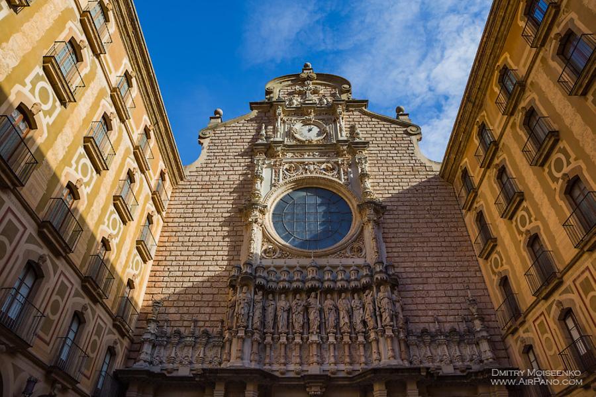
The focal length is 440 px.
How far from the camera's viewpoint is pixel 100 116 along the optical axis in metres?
13.0

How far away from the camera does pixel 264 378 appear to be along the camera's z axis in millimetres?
12625

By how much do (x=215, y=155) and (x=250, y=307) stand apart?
8.07 metres

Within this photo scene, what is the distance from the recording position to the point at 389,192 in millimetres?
18172

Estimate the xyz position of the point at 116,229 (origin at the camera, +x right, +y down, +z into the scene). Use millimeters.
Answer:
(-5692, 985, 13828)

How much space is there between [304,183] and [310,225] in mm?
2126

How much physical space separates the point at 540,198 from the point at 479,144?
4.48 m

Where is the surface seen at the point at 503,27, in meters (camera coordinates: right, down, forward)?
(6.41, -5.34, 13.77)

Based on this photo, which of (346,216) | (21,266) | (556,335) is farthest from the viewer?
(346,216)

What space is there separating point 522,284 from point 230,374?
8.89m

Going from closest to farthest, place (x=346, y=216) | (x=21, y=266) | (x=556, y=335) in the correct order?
(x=21, y=266) < (x=556, y=335) < (x=346, y=216)

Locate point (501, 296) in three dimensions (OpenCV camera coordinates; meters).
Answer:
(6.58, 3.18, 14.27)

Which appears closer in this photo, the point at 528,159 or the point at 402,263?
the point at 528,159

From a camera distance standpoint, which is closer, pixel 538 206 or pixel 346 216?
pixel 538 206

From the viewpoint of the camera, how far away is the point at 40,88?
32.7ft

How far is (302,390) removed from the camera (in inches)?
509

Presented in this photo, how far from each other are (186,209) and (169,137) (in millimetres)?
3057

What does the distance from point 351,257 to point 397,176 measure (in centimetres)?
459

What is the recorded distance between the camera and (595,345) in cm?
961

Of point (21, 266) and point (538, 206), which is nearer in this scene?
point (21, 266)

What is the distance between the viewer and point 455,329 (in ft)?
46.2

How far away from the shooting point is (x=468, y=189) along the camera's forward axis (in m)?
17.0

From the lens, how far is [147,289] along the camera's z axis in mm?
15750
